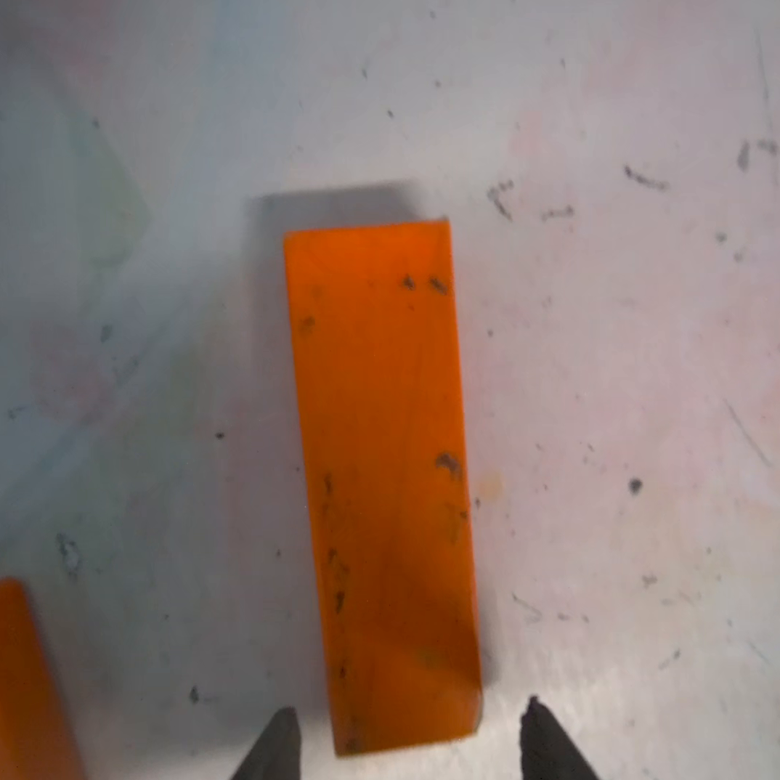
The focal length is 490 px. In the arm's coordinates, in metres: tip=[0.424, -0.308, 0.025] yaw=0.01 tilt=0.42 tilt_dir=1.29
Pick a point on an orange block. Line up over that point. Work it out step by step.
Orange block: at (384, 484)
Where the gripper would land: (412, 711)
Offset right in the image ≈ -0.006 m
Offset up in the image ≈ 0.044 m
Image right, in the arm's axes = (cos(yaw), sin(yaw)) = (cos(0.01), sin(0.01)) = (1.000, 0.010)
Image up, in the arm's axes = (-sin(yaw), cos(yaw)) = (-0.010, 1.000)
Move = offset right × image right + offset up × image up = -0.006 × (1.000, 0.010) + 0.044 × (-0.010, 1.000) = (-0.006, 0.044) m
Goal = tip + move = (0.424, -0.308) + (-0.006, 0.044) = (0.418, -0.264) m
Length of the move = √((-0.006)² + 0.044²) = 0.044 m
Lined up already (within 0.02 m)? 0.044 ≥ 0.02, so no
